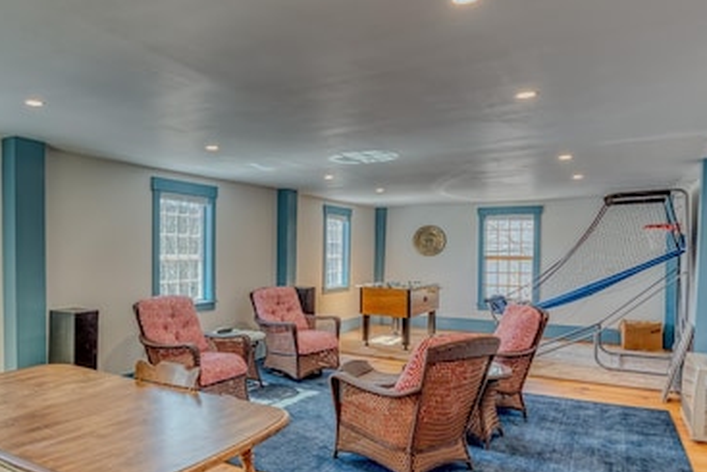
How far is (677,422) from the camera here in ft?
16.9

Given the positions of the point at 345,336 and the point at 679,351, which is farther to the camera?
the point at 345,336

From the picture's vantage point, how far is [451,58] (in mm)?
2528

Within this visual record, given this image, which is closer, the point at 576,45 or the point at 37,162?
the point at 576,45

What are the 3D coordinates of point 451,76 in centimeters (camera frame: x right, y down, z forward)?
(46, -78, 279)

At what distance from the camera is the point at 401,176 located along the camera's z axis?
640 centimetres

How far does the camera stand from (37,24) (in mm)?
1894

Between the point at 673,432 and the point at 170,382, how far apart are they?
4128 mm

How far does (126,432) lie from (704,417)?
436 cm

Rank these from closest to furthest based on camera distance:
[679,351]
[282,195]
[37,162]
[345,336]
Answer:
1. [37,162]
2. [679,351]
3. [282,195]
4. [345,336]

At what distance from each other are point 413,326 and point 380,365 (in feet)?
10.9

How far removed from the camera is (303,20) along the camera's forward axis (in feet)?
6.62

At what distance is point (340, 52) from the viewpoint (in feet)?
7.83

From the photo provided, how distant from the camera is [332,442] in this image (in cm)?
416

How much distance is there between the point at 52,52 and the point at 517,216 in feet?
28.3

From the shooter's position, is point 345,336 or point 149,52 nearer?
point 149,52

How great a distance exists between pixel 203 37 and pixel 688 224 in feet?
22.0

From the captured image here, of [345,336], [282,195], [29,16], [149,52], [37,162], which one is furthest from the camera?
[345,336]

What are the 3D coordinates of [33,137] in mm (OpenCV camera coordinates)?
(-2462, -760, 3862)

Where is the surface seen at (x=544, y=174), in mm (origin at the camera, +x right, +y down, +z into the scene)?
(2065, -692, 6531)

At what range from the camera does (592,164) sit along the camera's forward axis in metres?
5.89

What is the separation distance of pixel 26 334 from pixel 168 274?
199cm

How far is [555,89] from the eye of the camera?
122 inches
